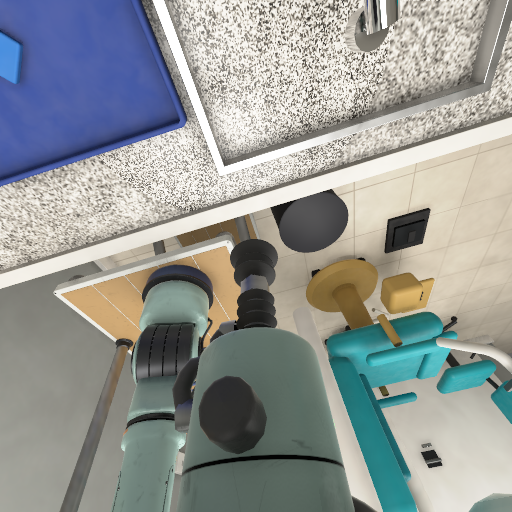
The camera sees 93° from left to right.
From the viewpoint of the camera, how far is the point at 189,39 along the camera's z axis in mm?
383

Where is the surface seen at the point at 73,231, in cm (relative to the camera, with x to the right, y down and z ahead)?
(-43.4, -5.8, 57.0)

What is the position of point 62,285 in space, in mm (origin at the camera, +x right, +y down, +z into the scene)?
(-488, 74, 605)

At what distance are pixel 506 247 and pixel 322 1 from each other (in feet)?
9.17

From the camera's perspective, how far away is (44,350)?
3.736ft

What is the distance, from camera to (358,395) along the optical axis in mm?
1200

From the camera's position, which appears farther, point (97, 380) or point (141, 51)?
point (97, 380)

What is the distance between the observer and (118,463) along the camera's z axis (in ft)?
4.45

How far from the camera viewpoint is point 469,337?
10.485 ft

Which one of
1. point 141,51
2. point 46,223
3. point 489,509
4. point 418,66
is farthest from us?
point 489,509

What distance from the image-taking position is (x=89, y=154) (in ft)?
1.44

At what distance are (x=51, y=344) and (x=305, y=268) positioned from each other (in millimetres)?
1683

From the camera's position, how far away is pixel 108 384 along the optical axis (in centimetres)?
65.0

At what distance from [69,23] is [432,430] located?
3.93m

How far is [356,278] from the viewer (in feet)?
6.43

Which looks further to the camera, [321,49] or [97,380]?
[97,380]

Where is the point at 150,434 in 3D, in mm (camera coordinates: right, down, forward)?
(-153, 259, 348)

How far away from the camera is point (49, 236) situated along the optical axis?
57.1 centimetres

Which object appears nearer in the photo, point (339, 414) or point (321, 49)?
point (321, 49)

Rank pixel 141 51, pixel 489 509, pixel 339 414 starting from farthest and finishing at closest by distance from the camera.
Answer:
pixel 489 509
pixel 339 414
pixel 141 51

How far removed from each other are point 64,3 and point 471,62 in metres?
0.68

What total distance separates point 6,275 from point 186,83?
647mm

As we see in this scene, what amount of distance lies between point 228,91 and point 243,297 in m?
0.46
